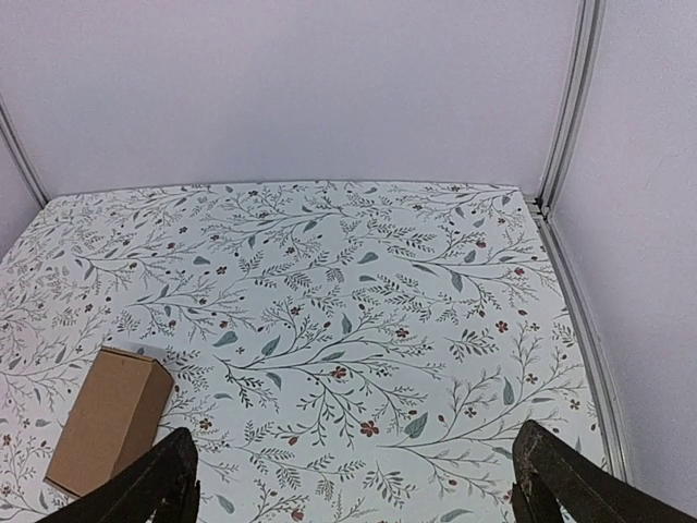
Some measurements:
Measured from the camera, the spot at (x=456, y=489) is 30.3 centimeters away.
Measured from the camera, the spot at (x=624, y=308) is 38.7 centimeters away.
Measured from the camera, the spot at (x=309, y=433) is 35.7 centimeters away.
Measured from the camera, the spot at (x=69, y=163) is 68.4 centimeters away.
